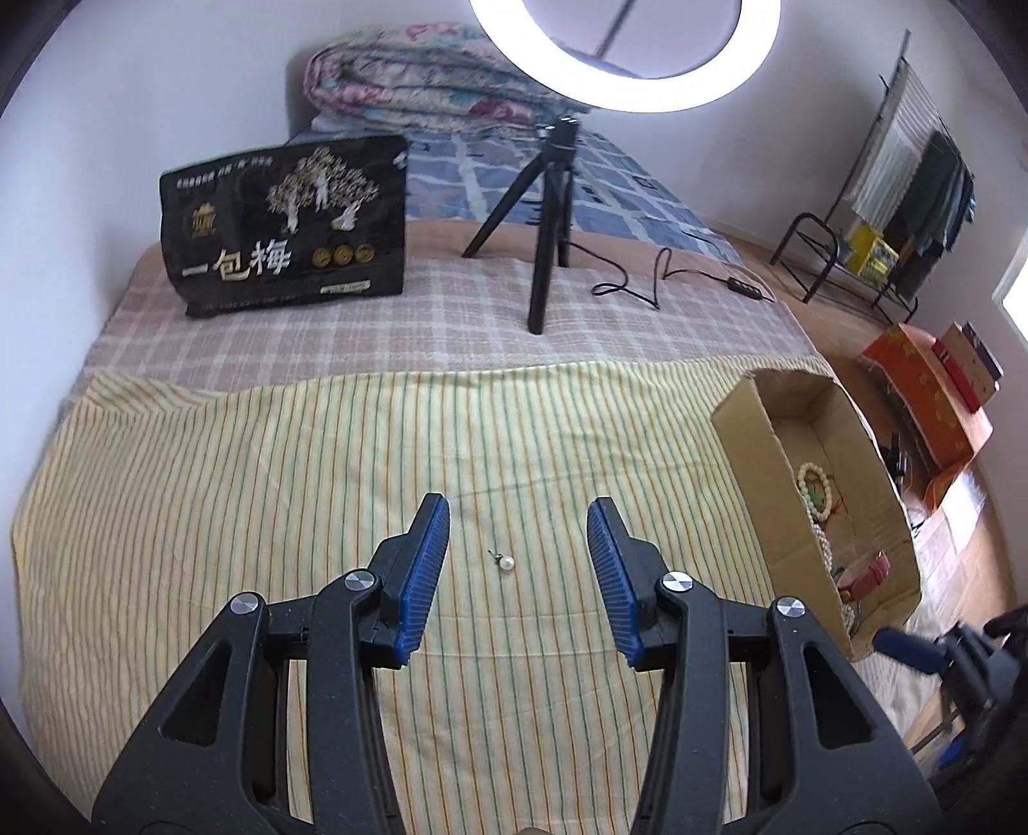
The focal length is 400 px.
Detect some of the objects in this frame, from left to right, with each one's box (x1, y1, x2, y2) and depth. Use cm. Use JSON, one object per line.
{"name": "black snack bag", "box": [160, 136, 409, 317], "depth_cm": 27.8}
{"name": "black tripod", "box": [463, 117, 579, 335], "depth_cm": 30.3}
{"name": "cardboard box", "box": [713, 369, 921, 660], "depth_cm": 34.5}

